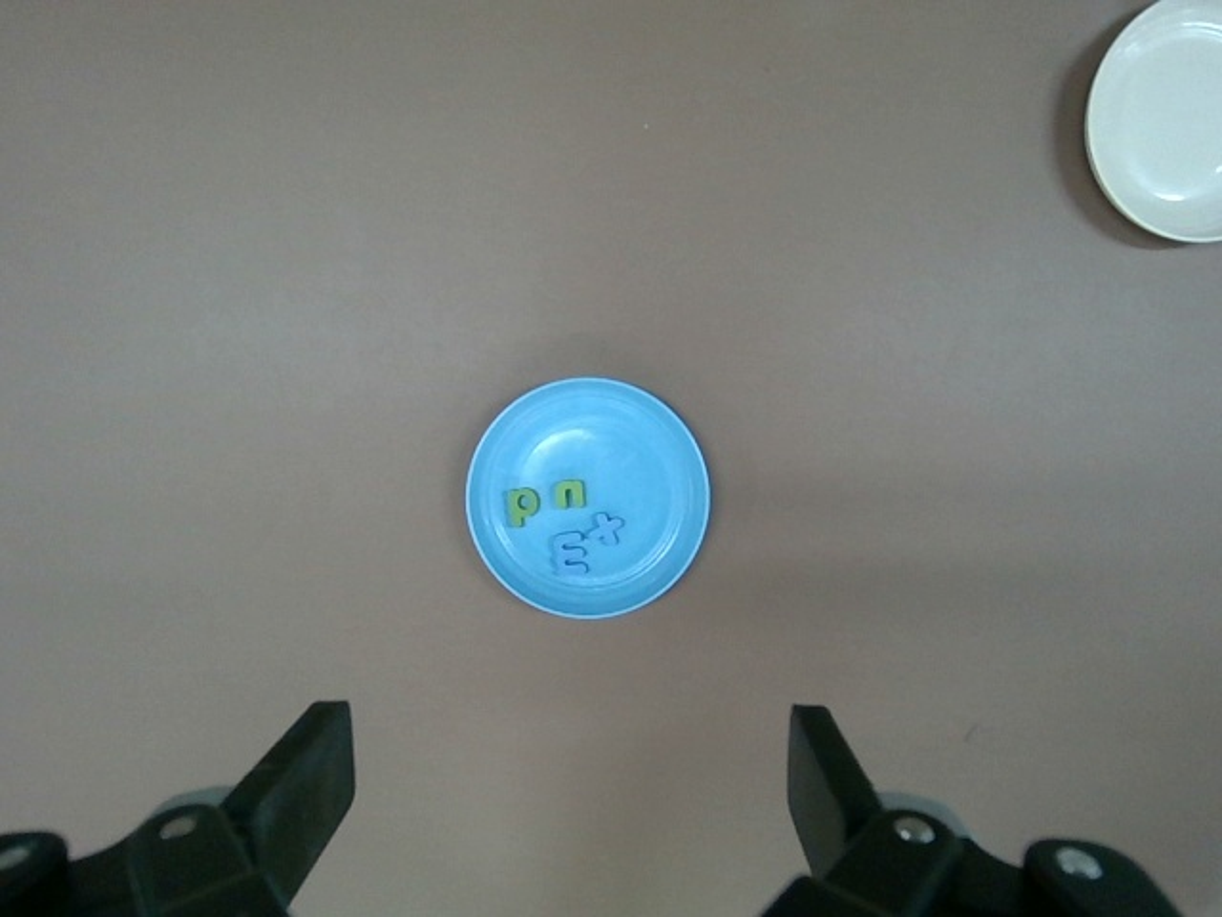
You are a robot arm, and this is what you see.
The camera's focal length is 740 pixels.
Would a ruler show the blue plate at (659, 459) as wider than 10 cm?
Yes
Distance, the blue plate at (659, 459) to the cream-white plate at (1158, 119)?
Approximately 50.9 cm
